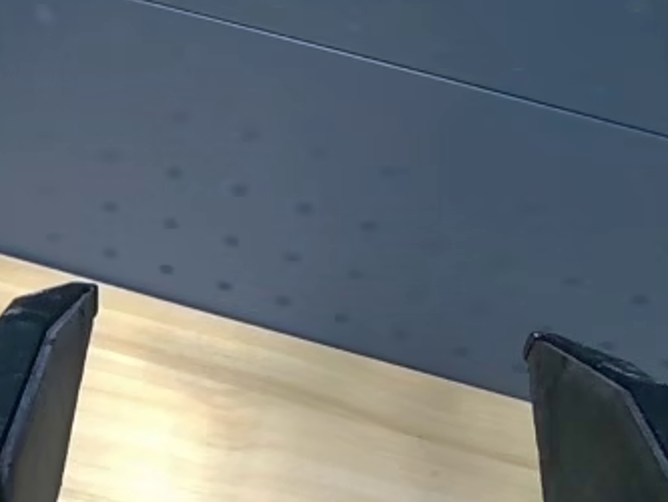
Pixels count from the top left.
Out of the surface at (596, 414) and the surface at (223, 47), the one further from the camera is the surface at (223, 47).
The picture puts the surface at (41, 61) at a depth of 25.3 cm.
The surface at (253, 398) is at a depth of 28.7 cm.
The estimated depth of the surface at (107, 159) from the camera is 27.5 cm.
